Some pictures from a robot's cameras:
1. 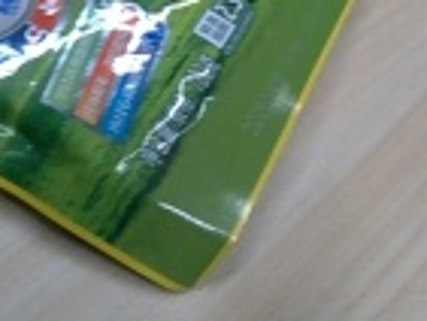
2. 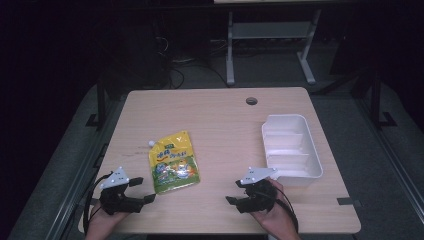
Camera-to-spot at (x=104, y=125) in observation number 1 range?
14.6 cm
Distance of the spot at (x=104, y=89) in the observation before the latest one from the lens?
14.9 cm
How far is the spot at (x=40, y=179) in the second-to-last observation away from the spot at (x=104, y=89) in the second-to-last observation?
2.5 cm
